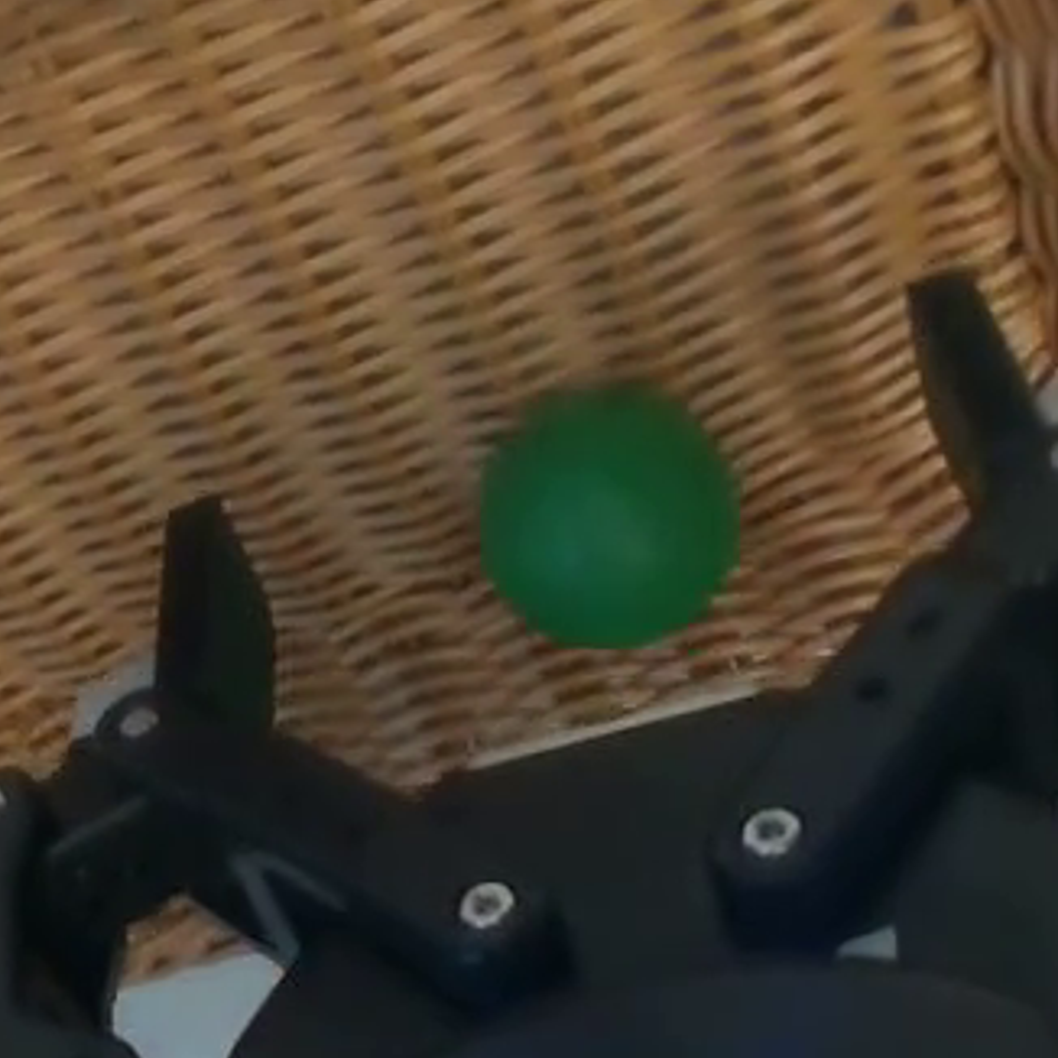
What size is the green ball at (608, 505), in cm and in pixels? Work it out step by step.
Actual span ≈ 4.4 cm
Endpoints: (608, 387), (608, 647)
Span in the image = 647 - 387 = 260 px
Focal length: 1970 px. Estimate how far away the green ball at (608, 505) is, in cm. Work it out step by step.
Distance = focal length × actual span / span in the image = 1970 × 4.4 / 260 = 33.3 cm
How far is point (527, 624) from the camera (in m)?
0.359
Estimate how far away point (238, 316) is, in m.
0.331
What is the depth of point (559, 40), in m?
0.300
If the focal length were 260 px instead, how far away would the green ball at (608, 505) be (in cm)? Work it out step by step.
Distance = focal length × actual span / span in the image = 260 × 4.4 / 260 = 4.4 cm
